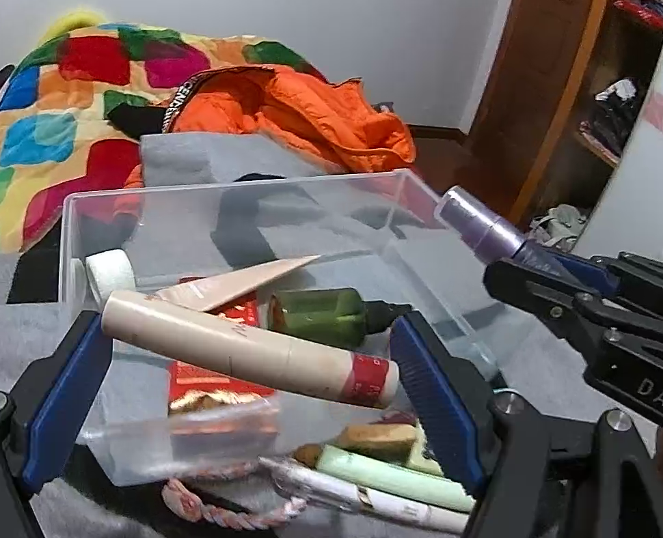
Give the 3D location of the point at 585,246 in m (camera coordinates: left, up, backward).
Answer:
(-0.896, 0.041, -1.279)

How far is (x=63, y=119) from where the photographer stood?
555 mm

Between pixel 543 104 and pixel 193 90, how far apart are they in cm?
198.0

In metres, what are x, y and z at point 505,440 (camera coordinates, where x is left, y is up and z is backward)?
(-0.036, -0.035, -0.074)

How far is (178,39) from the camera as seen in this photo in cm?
78.0

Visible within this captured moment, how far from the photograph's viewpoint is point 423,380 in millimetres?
101

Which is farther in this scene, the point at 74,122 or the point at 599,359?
the point at 74,122

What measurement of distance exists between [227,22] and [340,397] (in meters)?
1.794

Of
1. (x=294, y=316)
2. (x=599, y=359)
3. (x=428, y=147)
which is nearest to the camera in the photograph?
(x=599, y=359)

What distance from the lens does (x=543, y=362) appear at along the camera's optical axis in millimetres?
313

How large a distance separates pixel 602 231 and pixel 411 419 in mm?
1327

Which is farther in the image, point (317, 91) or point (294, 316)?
point (317, 91)

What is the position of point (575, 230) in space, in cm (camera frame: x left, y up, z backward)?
(-99.1, 11.3, -148.3)

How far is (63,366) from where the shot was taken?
7.9 centimetres

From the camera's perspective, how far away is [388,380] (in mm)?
115

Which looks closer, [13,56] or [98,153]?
[98,153]

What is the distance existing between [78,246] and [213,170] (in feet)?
0.689

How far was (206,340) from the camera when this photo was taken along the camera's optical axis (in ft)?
0.345

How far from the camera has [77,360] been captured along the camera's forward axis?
8.4cm

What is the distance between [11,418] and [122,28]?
3.111ft

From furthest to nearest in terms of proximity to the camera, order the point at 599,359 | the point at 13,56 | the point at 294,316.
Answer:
the point at 13,56, the point at 294,316, the point at 599,359

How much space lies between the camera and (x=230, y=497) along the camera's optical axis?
18.4 centimetres
